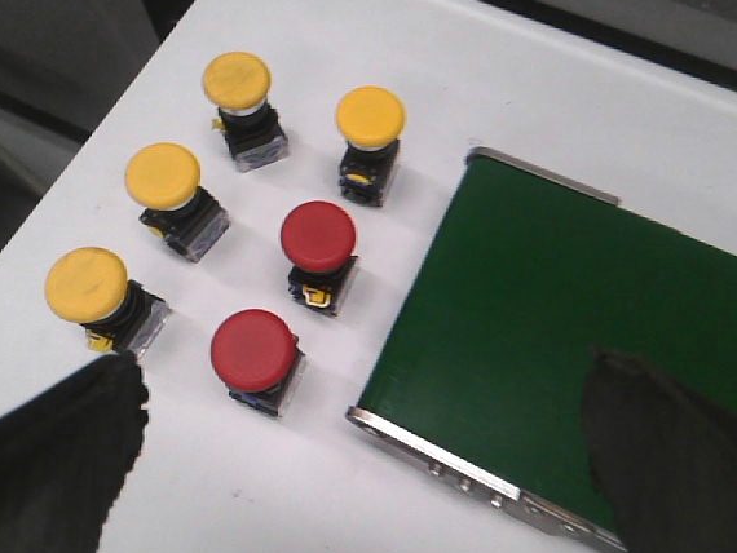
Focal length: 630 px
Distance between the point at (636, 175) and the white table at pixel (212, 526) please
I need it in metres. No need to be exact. 0.33
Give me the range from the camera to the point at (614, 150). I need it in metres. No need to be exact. 0.41
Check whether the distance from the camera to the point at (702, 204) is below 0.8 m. Yes
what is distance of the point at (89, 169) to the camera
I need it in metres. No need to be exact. 0.41
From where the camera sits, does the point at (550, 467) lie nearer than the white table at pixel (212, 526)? Yes
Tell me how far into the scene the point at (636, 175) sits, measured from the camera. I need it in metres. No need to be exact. 0.41
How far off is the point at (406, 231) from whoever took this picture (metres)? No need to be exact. 0.39
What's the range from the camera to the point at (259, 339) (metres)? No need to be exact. 0.29
